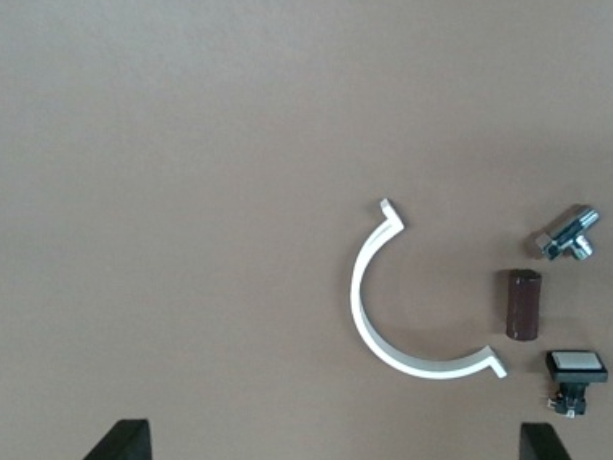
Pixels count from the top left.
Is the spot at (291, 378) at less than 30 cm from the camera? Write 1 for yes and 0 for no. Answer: 0
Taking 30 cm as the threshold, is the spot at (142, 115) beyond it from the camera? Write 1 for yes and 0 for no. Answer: 1
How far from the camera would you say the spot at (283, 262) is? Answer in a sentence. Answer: It's roughly 58.9 cm from the lens.
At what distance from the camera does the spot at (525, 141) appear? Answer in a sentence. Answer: Its depth is about 53.7 cm.
